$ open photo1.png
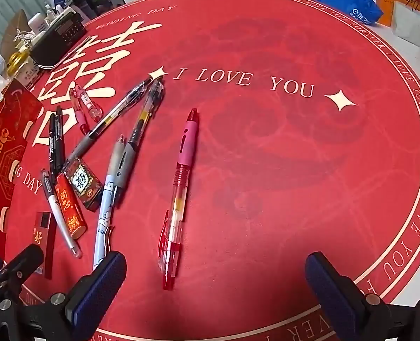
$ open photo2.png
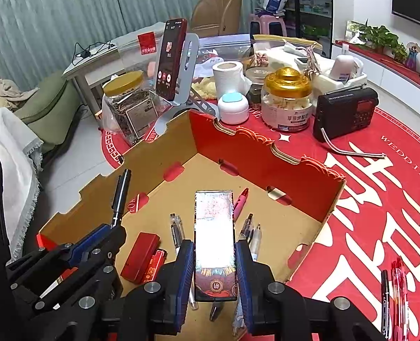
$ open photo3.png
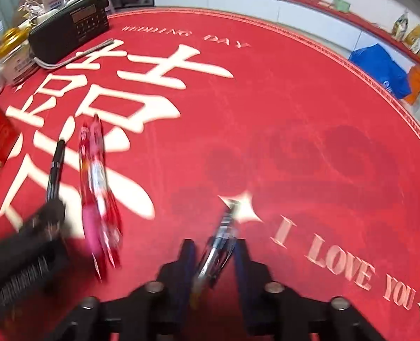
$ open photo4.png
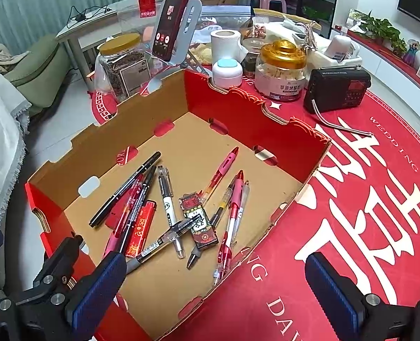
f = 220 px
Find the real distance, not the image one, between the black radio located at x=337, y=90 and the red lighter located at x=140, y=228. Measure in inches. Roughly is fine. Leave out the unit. 16
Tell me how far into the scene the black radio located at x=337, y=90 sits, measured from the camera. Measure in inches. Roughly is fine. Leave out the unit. 13
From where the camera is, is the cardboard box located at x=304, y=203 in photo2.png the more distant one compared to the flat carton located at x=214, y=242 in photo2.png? yes
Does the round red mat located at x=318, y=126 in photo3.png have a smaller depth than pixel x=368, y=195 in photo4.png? yes
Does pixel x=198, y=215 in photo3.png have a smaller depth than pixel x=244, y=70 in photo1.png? yes
